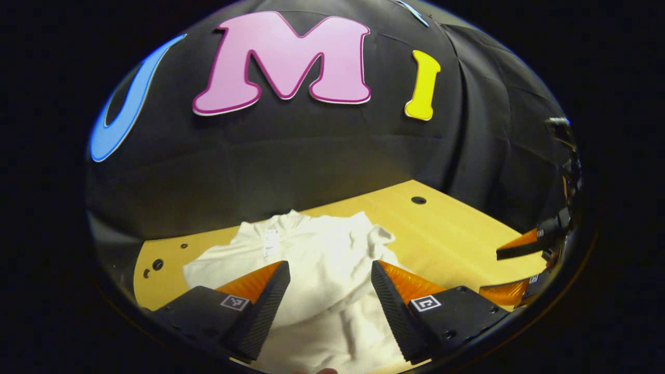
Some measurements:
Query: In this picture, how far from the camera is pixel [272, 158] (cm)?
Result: The camera is 30.2cm from pixel [272, 158].
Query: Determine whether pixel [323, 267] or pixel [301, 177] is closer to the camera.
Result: pixel [323, 267]
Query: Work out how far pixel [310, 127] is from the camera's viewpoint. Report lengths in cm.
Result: That's 29.4cm.
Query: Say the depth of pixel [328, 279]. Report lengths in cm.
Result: Somewhere near 23.9cm.
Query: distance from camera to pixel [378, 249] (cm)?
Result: I'd say 30.6cm.
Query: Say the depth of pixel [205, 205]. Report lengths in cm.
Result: Around 29.8cm.
